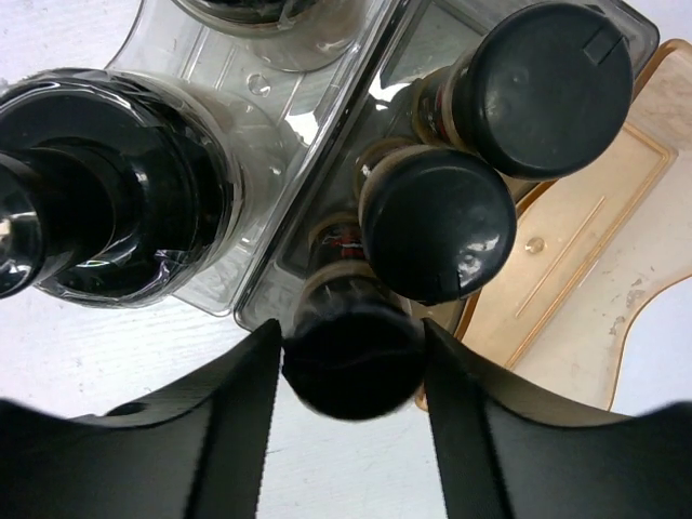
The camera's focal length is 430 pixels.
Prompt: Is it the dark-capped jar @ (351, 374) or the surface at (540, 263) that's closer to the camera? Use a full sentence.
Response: In the comparison between the dark-capped jar @ (351, 374) and the surface at (540, 263), the closer to the camera is the dark-capped jar @ (351, 374).

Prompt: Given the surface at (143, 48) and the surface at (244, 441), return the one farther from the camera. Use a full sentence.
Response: Of the pair the surface at (143, 48) and the surface at (244, 441), the one farther out is the surface at (143, 48).

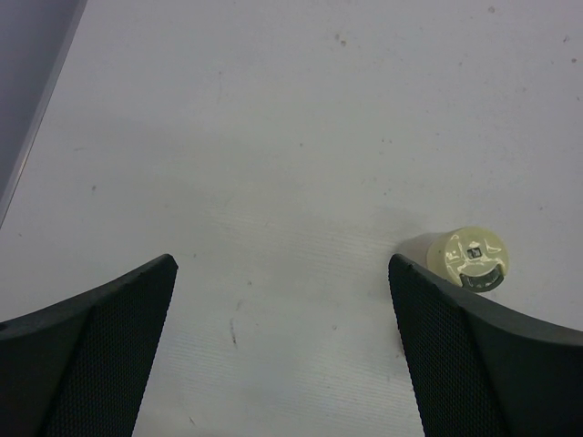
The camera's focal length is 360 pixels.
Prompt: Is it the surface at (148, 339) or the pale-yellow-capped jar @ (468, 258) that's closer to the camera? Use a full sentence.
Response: In the comparison between the surface at (148, 339) and the pale-yellow-capped jar @ (468, 258), the closer to the camera is the surface at (148, 339).

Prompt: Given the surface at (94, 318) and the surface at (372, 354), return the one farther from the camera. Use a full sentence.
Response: Of the pair the surface at (94, 318) and the surface at (372, 354), the one farther out is the surface at (372, 354).

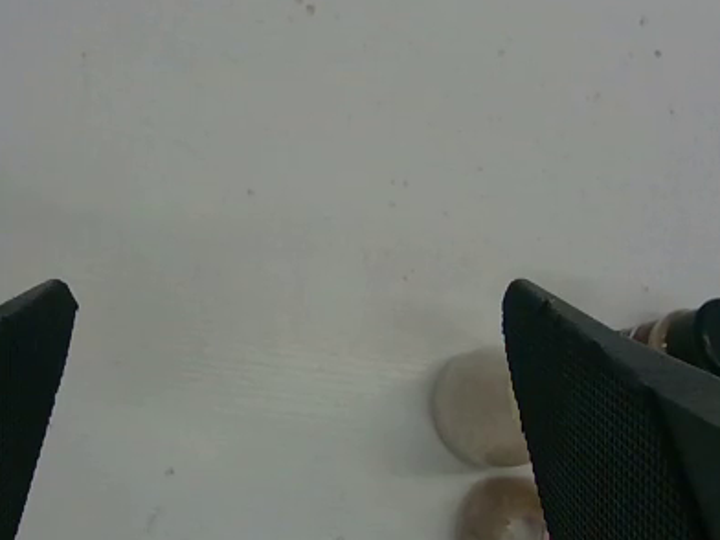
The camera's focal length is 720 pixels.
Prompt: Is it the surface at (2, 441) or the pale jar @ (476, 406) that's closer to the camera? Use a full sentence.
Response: In the comparison between the surface at (2, 441) and the pale jar @ (476, 406), the closer to the camera is the surface at (2, 441).

